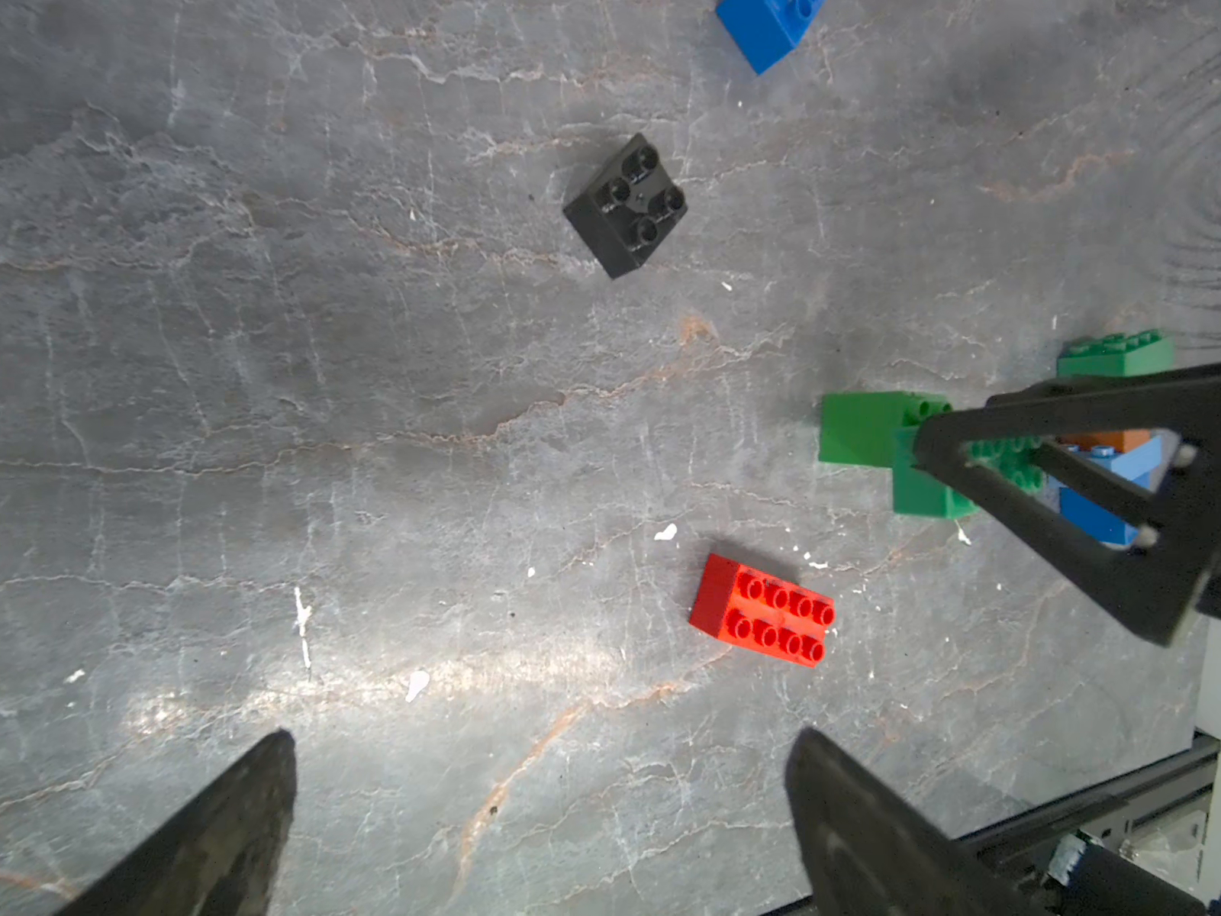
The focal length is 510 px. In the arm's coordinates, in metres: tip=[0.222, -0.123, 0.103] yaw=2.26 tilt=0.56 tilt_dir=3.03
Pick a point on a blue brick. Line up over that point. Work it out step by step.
Blue brick: at (758, 40)
Spot straight below the gripper: (425, 592)
Gap right in the picture: about 0.138 m
Gap up in the picture: about 0.202 m
Picture right, in the arm's axes = (cos(yaw), sin(yaw)) = (cos(2.26), sin(2.26)) = (-0.636, 0.772)
Picture up, in the arm's axes = (-sin(yaw), cos(yaw)) = (-0.772, -0.636)
Move = gap right * picture right + gap up * picture up = 0.138 * (-0.636, 0.772) + 0.202 * (-0.772, -0.636) = (-0.244, -0.022) m
Goal = tip + move = (0.222, -0.123) + (-0.244, -0.022) = (-0.022, -0.145) m
Length of the move = sqrt((-0.244)^2 + (-0.022)^2) = 0.245 m
Lined up before the move (within 0.02 m)? 0.245 >= 0.02, so no
